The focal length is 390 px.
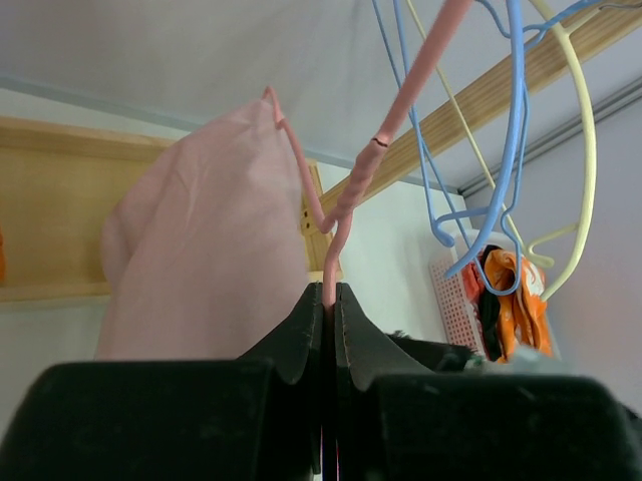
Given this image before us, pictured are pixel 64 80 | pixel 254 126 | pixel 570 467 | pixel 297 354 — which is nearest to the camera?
pixel 570 467

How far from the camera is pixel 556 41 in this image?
34.2 centimetres

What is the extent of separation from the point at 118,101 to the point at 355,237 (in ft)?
1.582

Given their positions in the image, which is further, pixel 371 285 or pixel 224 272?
pixel 371 285

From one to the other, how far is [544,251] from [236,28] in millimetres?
820

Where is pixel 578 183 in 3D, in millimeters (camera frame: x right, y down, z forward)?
(570, -129, 877)

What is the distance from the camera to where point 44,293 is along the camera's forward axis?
1.435 feet

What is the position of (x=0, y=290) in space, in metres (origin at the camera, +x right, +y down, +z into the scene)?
(-0.351, 0.053, 0.417)

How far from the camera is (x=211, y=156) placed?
26.4 centimetres

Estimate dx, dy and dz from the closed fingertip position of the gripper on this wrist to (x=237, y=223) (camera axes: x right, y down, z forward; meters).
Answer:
(-0.055, -0.030, 0.089)

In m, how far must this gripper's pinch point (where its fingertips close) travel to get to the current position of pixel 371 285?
0.629

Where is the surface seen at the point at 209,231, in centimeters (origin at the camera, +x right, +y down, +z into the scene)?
(-7.1, -0.6, 23.9)

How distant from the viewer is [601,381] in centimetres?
80.0

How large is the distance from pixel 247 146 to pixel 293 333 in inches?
7.75

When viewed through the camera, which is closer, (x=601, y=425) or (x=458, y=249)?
(x=601, y=425)

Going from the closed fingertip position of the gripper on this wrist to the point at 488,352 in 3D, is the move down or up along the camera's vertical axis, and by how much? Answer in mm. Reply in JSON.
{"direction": "down", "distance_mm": 182}

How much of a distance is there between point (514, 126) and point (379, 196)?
0.587m

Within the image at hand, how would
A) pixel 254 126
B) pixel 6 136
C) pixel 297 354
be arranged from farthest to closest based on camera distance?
pixel 6 136
pixel 254 126
pixel 297 354

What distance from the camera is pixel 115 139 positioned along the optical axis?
21.69 inches

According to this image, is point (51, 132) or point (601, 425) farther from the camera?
point (51, 132)

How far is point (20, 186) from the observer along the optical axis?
0.503 m

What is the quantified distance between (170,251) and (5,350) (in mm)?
350

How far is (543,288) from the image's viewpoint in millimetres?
735

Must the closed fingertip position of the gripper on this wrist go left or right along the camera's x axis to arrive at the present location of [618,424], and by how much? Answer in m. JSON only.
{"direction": "right", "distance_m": 0.023}

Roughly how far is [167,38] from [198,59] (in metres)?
0.052

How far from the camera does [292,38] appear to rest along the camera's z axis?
57.2 centimetres

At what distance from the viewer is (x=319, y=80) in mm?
659
